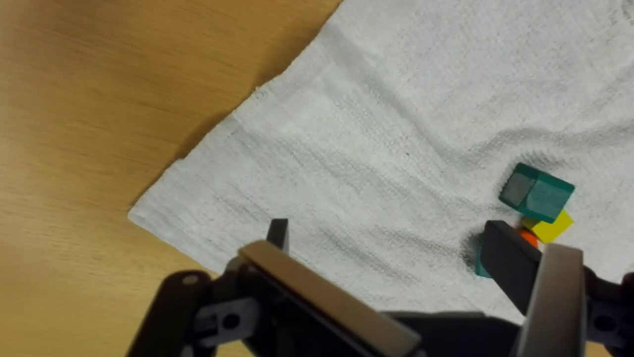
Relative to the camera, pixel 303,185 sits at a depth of 29.8cm.
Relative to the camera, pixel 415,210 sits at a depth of 32.0cm.
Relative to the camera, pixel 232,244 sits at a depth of 30.8cm.
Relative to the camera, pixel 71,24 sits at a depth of 23.6cm.
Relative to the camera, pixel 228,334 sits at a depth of 11.0cm.
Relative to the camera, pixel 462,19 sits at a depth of 26.5cm.
